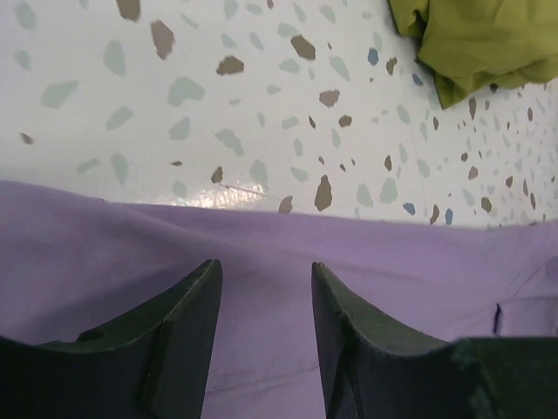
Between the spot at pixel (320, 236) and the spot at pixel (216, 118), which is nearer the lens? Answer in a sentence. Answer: The spot at pixel (216, 118) and the spot at pixel (320, 236) differ in depth, and the closer of them is the spot at pixel (216, 118).
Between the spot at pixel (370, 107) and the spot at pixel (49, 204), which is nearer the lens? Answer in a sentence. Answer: The spot at pixel (49, 204) and the spot at pixel (370, 107) differ in depth, and the closer of them is the spot at pixel (49, 204).
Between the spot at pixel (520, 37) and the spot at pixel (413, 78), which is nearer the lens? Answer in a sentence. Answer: The spot at pixel (413, 78) and the spot at pixel (520, 37) differ in depth, and the closer of them is the spot at pixel (520, 37).
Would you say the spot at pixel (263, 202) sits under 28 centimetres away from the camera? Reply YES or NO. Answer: YES
